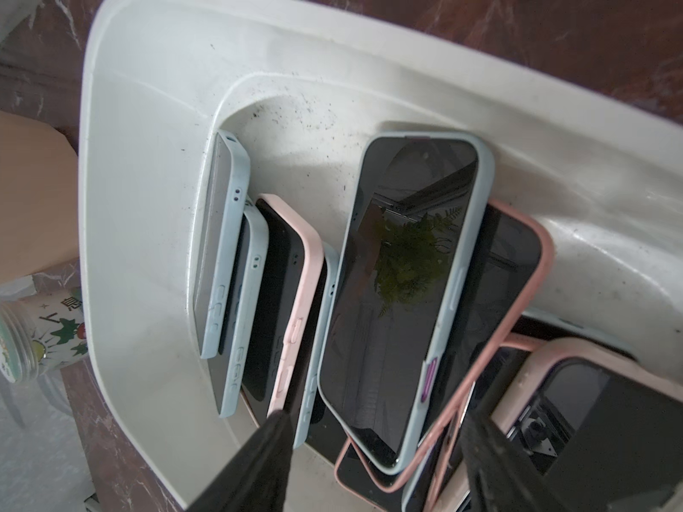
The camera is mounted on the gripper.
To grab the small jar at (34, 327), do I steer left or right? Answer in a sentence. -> The small jar at (34, 327) is positioned to the gripper's left.
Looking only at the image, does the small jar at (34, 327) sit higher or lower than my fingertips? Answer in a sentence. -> In the image, the small jar at (34, 327) appears higher than the fingertips.
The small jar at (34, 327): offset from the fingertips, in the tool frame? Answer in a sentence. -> It's 0.356 metres to the left, 0.105 metres down and 0.170 metres forward in the gripper's frame.
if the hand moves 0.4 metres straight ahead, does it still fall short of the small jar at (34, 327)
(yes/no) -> no
